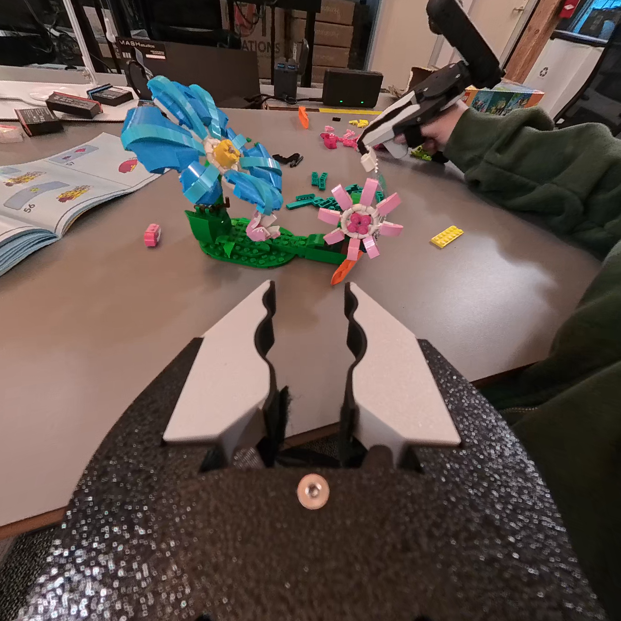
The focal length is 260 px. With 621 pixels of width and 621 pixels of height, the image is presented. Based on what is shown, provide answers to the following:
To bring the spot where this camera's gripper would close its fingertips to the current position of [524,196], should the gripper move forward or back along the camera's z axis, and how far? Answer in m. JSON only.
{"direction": "forward", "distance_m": 0.192}

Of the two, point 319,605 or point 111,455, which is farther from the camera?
point 111,455

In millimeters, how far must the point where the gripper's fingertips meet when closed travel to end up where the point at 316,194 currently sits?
221

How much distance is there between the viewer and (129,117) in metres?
0.15

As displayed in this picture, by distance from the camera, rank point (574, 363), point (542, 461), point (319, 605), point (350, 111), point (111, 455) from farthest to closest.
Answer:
1. point (350, 111)
2. point (574, 363)
3. point (542, 461)
4. point (111, 455)
5. point (319, 605)

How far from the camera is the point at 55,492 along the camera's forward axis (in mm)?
125

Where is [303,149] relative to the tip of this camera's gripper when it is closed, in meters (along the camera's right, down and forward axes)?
(-0.011, -0.239, 0.259)

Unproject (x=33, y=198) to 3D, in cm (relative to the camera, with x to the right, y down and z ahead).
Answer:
(-25.5, -10.3, 23.9)

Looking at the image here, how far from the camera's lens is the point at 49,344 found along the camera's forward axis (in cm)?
17.0

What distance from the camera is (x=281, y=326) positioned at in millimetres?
200

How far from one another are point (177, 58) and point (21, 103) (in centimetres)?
27.6

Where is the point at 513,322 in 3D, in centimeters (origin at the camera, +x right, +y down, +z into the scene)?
(17.9, 1.1, 23.0)

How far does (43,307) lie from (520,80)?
4.26 metres

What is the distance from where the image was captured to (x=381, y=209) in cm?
18.7

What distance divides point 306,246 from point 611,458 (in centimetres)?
22.5

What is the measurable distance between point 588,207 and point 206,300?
17.42 inches

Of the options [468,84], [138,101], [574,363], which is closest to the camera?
[574,363]

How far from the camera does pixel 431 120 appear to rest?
1.226 feet

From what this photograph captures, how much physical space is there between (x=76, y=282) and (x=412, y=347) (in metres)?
0.25

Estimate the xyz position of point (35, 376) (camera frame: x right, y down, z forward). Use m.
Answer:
(-0.165, 0.040, 0.156)

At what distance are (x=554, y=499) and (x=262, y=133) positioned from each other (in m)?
0.53

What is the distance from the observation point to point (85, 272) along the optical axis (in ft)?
0.69

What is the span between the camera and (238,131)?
0.42 meters

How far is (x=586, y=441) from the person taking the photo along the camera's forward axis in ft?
0.43

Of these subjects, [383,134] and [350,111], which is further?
[350,111]

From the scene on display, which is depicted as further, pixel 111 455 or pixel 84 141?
pixel 84 141

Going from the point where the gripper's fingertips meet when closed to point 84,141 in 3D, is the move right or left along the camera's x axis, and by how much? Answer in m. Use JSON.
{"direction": "left", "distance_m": 0.297}
